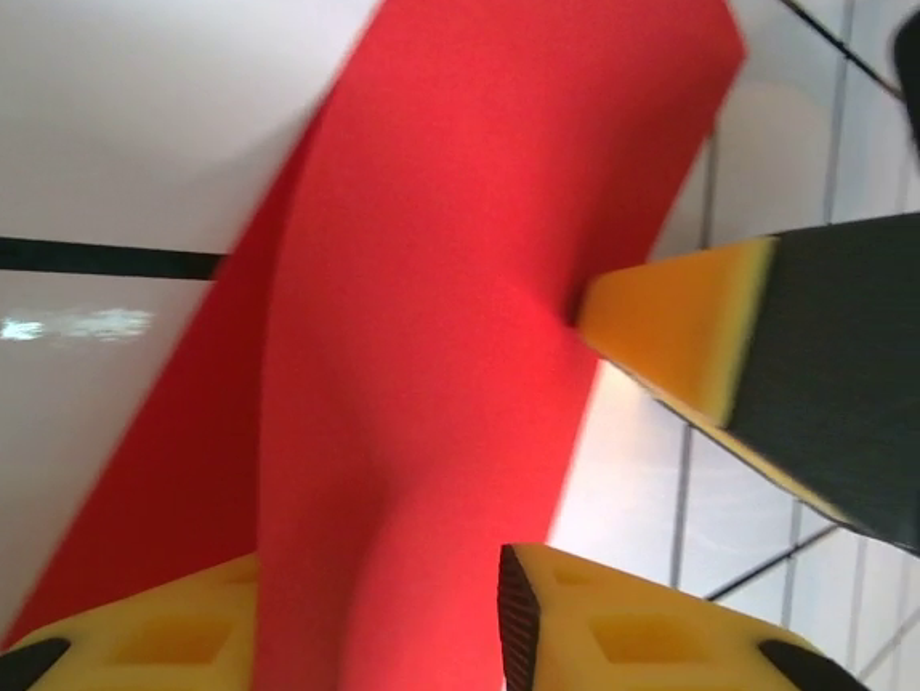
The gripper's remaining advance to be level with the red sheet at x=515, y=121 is 7 cm.
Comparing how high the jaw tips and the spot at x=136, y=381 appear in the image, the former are lower.
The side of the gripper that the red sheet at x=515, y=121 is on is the right.
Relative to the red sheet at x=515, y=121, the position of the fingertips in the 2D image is lower.
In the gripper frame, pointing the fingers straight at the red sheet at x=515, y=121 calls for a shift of 2 cm right and 5 cm up.
